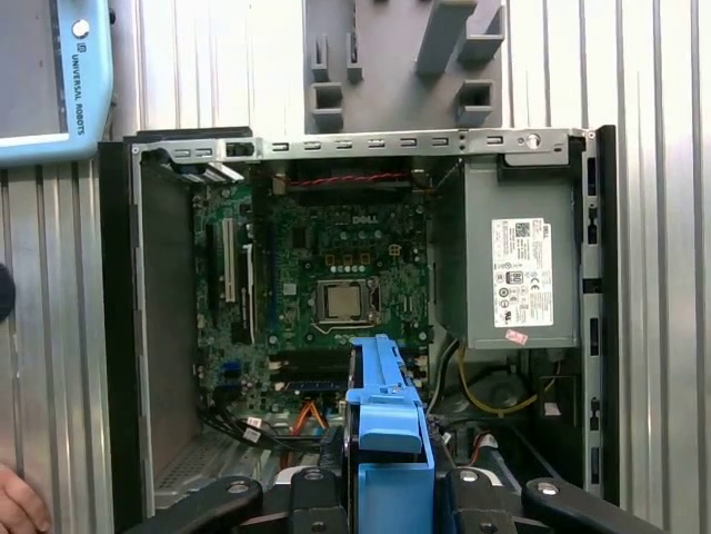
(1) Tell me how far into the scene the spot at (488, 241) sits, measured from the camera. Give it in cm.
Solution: 31.6 cm, roughly.
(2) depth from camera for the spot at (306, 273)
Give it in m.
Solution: About 0.459 m from the camera.
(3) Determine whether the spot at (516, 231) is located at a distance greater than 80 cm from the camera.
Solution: No
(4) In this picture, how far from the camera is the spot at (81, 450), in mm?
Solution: 486 mm.
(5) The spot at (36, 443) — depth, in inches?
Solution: I'd estimate 19.2 in.
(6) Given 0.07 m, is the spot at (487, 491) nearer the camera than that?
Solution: No
